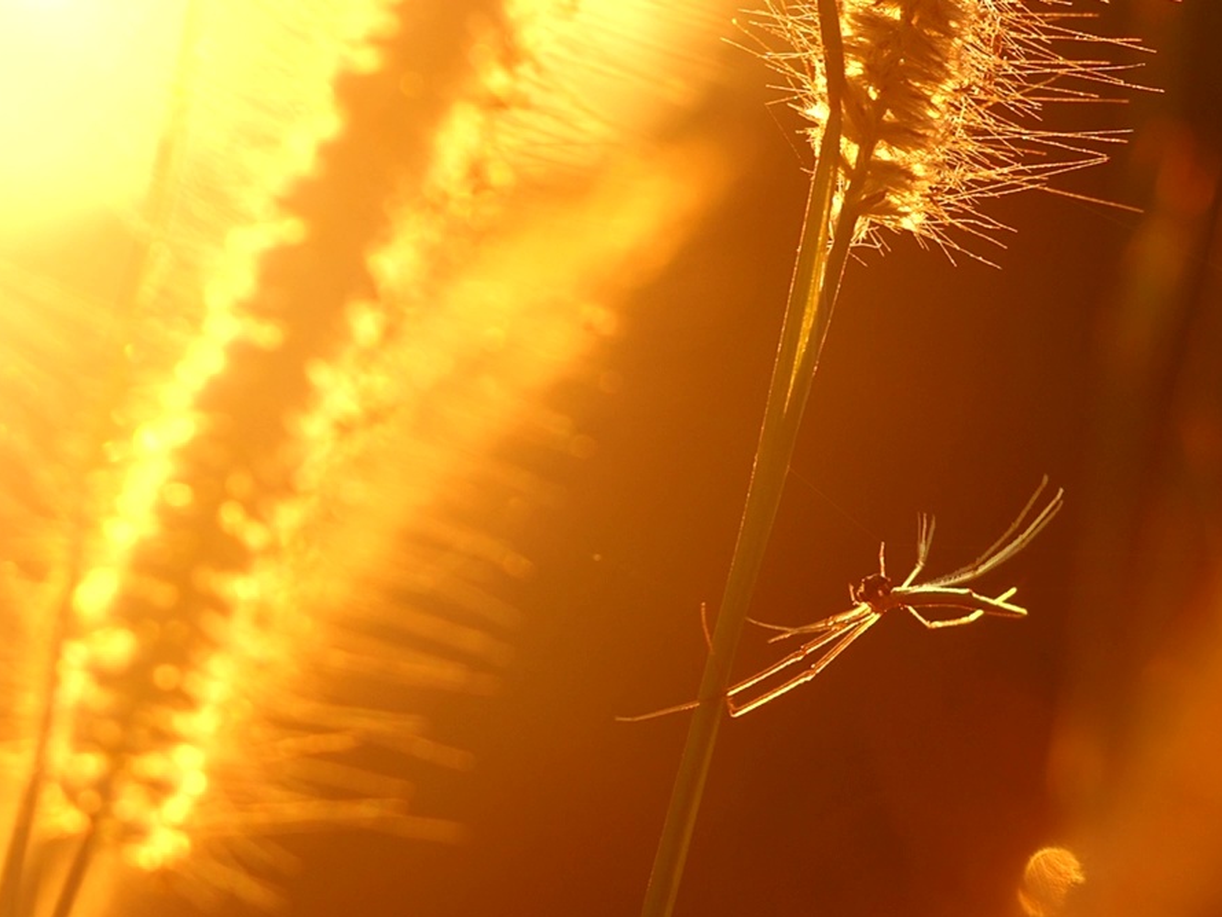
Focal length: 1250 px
How far away from the viewer does the spider sit? Answer: 8.1 cm
Tell me the distance from the viewpoint to the point at (99, 205). Answer: 11.9 cm
How far is the point at (142, 667) from where the picture was taken? Answer: 6.7 cm
